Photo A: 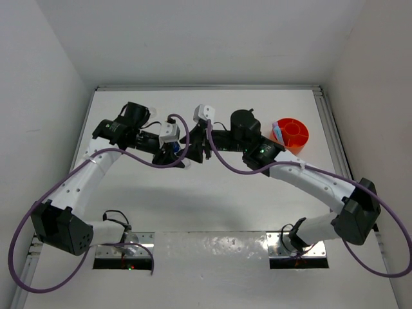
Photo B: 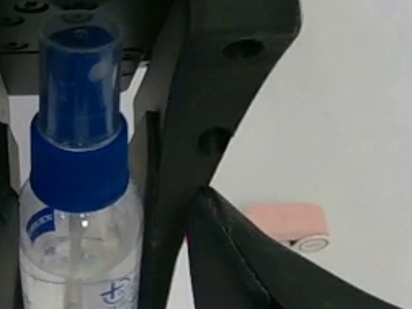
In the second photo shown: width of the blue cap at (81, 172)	0.7 inches
